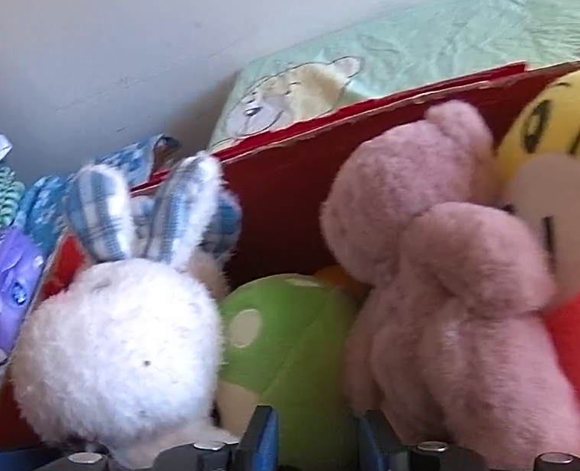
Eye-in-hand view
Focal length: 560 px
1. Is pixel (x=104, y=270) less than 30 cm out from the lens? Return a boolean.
true
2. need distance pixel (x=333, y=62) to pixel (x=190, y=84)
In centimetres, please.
about 23 cm
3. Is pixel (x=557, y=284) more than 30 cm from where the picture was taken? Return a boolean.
false
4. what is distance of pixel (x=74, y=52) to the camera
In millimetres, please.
about 712 mm
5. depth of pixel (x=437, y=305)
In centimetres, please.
about 16 cm
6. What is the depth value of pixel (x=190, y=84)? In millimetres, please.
about 735 mm
